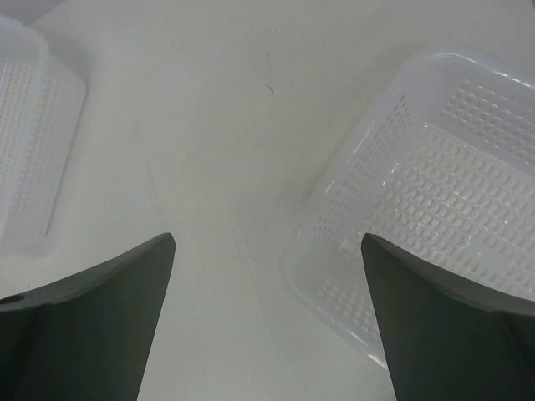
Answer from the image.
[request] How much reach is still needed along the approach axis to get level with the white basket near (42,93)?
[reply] 29.7cm.
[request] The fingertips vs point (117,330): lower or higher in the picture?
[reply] Higher.
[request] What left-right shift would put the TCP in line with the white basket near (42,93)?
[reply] 30.1cm left.
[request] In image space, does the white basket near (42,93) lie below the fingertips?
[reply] No.
